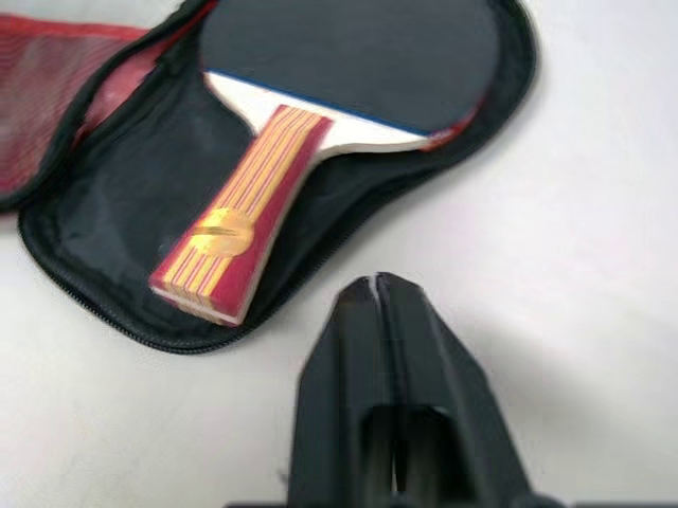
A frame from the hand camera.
| depth of the table tennis paddle @ (317, 126) | 164 millimetres |
| camera range to the spot at (112, 29) | 213 millimetres |
| Euclidean the table tennis paddle @ (317, 126)–the spot at (112, 29) | 135 millimetres |
| camera depth of the spot at (69, 221) | 173 millimetres |
